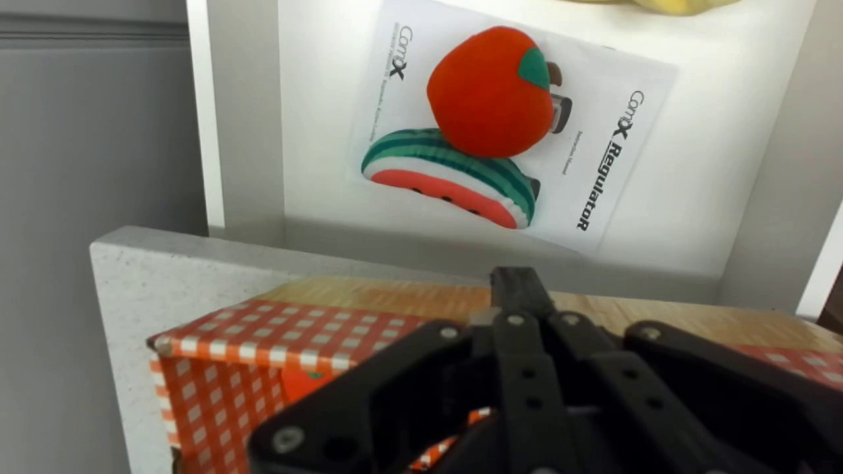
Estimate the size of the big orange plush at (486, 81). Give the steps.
True span ≈ 7.8 cm
Edges: (468, 39), (518, 153)
Span in pixels = √((518 − 468)² + (153 − 39)²) = 124 px
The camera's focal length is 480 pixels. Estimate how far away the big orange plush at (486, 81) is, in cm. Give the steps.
Depth = focal length × true span / span in pixels = 480 × 7.8 / 124 = 30.2 cm
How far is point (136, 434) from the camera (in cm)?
33.3
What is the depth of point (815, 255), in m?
0.280
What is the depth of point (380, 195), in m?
0.409
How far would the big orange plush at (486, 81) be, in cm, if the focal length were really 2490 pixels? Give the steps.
Depth = focal length × true span / span in pixels = 2490 × 7.8 / 124 = 156.6 cm
